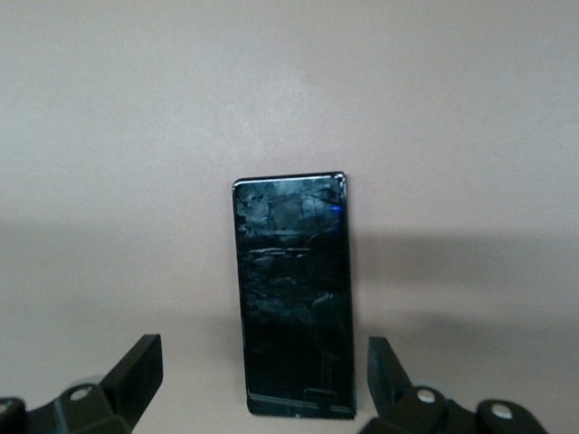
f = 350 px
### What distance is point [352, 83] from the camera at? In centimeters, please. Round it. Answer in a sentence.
Seen from the camera, point [352, 83] lies at a depth of 22cm.

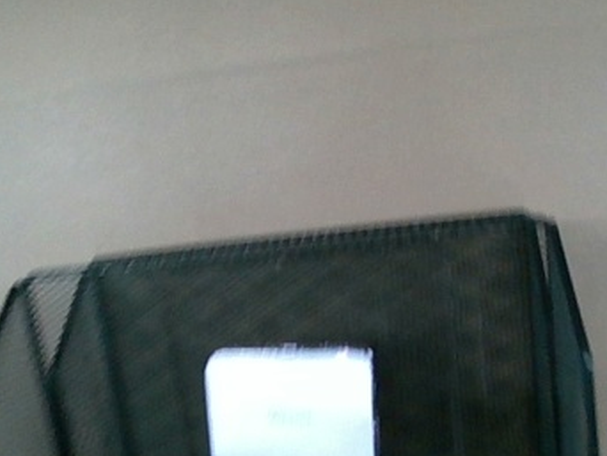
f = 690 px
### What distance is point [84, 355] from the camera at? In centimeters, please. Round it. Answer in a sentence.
Seen from the camera, point [84, 355] lies at a depth of 36cm.

